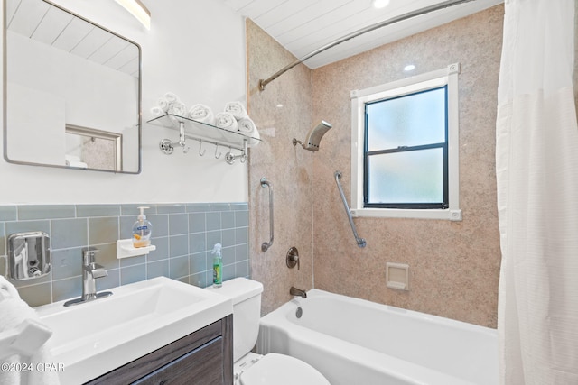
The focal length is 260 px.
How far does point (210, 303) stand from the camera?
941 mm

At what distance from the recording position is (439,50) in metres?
1.88

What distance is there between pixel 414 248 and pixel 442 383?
976mm

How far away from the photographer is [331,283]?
237cm

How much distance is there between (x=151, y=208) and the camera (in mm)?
1229

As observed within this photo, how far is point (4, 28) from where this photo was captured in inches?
34.6

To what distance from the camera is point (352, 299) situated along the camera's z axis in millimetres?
2195

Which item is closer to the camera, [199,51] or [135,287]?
[135,287]

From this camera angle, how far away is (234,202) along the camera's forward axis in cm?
167

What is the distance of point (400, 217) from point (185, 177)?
1.61 m

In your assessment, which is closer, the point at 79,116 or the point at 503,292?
the point at 503,292

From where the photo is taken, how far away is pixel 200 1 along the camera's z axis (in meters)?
1.49

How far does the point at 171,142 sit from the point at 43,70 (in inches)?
20.3

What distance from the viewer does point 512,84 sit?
850 millimetres

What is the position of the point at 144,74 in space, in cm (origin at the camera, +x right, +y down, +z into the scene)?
(-70, -57, 123)

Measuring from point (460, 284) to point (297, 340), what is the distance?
3.97 feet

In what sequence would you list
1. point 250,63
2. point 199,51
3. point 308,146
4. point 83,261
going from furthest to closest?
1. point 308,146
2. point 250,63
3. point 199,51
4. point 83,261

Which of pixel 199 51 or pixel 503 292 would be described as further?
pixel 199 51

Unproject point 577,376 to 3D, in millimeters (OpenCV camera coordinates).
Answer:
(737, 471, 656)

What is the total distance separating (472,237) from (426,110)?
3.37 feet

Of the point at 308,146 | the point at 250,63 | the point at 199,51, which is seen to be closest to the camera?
the point at 199,51

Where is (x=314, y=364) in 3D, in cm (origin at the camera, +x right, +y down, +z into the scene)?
(14, 97, 144)

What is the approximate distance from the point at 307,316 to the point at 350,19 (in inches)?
89.5
